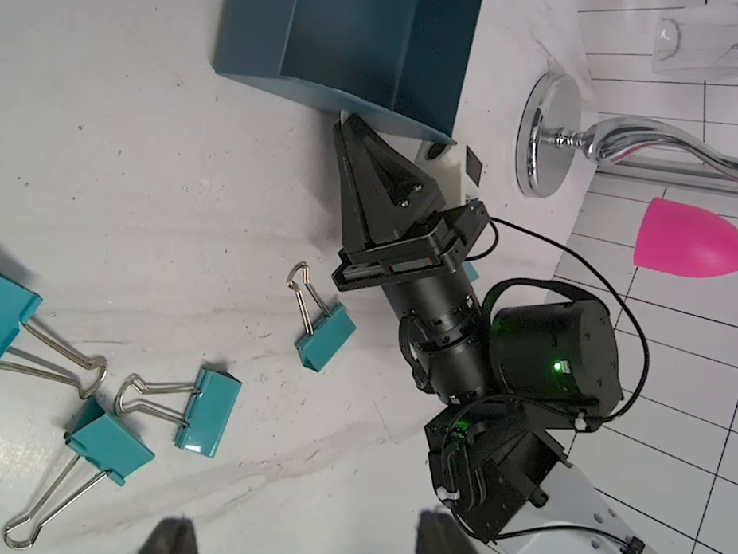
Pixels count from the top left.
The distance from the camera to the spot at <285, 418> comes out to 18 inches.
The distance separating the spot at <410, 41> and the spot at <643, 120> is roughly 14 inches.
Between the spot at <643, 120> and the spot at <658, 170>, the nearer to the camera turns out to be the spot at <643, 120>.
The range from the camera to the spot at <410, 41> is 17 inches.
